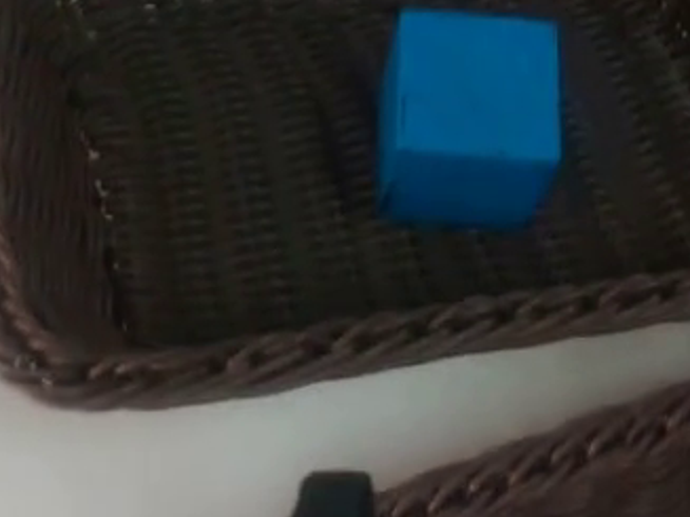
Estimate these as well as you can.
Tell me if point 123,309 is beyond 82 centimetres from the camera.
no
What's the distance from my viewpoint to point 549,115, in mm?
384
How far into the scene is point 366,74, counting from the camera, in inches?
17.8
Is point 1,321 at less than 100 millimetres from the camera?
no
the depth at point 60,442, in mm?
401
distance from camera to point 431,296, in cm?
41.6
